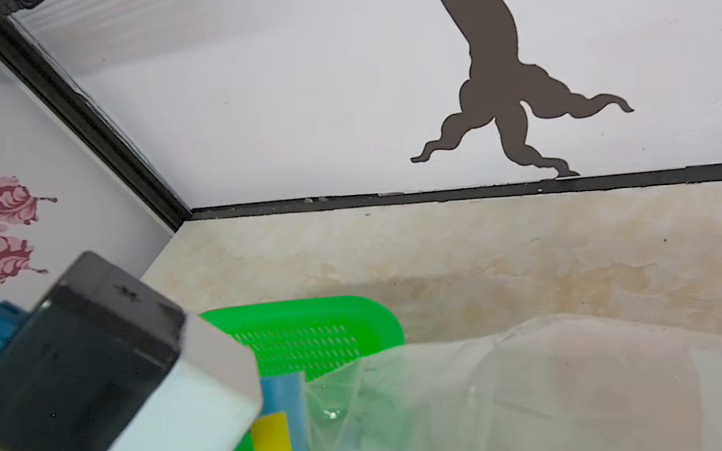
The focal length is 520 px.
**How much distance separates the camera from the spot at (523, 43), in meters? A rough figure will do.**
0.47 m, roughly.

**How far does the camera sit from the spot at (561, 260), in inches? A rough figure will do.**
The spot at (561, 260) sits about 17 in away.

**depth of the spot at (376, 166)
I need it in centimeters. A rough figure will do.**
About 66 cm from the camera.

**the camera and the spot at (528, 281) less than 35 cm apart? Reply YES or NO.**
NO

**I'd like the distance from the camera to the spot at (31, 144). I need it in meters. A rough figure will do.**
It's 0.78 m away.

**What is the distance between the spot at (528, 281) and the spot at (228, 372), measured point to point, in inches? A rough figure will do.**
I'd say 15 in.

